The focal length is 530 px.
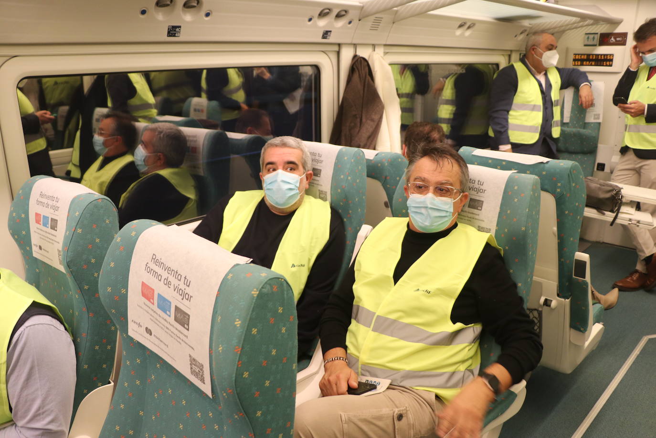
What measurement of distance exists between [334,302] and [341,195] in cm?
59

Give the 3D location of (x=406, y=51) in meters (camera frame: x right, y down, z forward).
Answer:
(0.61, -1.31, 4.15)

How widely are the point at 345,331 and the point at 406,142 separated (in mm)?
1478

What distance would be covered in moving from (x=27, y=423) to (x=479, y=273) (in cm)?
151

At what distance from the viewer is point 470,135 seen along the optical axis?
17.0ft

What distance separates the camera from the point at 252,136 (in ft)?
11.1

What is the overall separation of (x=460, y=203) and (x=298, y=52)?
1784 millimetres

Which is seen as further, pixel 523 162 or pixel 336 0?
pixel 336 0

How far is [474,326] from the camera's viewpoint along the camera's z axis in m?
1.93

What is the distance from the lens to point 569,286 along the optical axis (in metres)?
2.61

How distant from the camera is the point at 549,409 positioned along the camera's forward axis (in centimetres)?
279

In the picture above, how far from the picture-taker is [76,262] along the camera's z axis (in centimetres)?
172

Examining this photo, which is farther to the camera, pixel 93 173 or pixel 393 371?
pixel 93 173

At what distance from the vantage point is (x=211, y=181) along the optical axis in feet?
10.5

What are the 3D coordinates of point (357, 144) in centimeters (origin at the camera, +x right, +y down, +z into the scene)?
(21, -53, 375)

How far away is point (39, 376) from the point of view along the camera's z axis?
4.82 feet

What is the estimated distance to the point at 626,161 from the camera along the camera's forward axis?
4.54m

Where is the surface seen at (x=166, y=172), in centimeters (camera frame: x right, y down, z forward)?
(-90, -26, 296)

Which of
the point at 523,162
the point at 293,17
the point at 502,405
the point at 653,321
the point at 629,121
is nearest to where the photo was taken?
the point at 502,405

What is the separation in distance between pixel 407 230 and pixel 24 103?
175 cm

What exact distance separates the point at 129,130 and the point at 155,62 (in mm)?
374

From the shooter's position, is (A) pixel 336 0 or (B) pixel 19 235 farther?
(A) pixel 336 0

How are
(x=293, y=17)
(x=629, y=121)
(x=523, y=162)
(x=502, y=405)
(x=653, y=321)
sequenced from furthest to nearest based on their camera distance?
(x=629, y=121) > (x=653, y=321) > (x=293, y=17) > (x=523, y=162) > (x=502, y=405)
